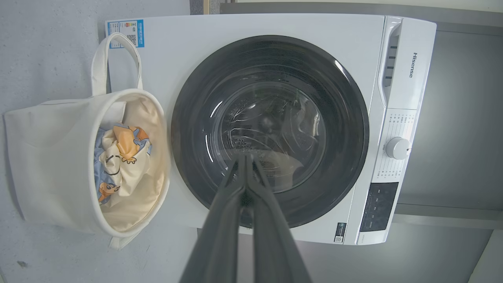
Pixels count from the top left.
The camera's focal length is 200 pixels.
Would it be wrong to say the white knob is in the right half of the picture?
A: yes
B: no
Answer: B
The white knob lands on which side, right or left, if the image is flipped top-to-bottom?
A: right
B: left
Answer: A
